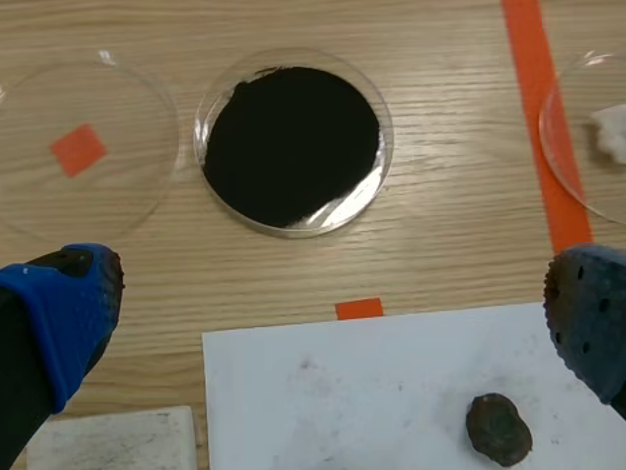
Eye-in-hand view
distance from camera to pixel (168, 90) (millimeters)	251
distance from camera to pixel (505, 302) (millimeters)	233
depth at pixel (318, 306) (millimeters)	225
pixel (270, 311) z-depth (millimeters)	223
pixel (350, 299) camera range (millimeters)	227
